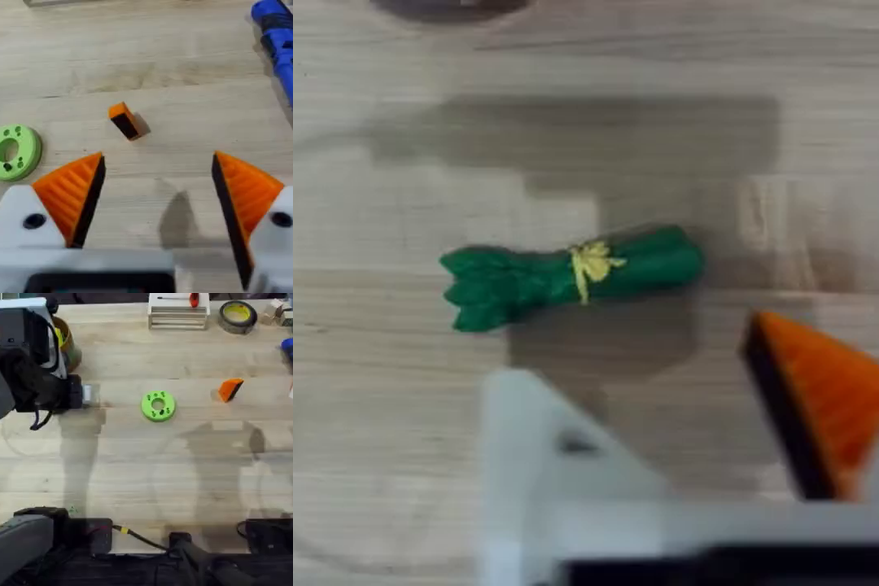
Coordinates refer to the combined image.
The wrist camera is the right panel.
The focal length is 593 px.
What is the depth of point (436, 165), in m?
0.244
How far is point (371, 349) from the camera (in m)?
0.256
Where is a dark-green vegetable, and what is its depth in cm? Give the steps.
Pixel: (568, 272)
Edges: (444, 296), (692, 239)
Size in the image = √((692 − 444)² + (296 − 239)²) = 254 px
True size ≈ 9.6 cm
Depth = focal length × true size / size in the image = 593 × 9.6 / 254 = 22.4 cm
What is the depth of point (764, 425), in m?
0.261
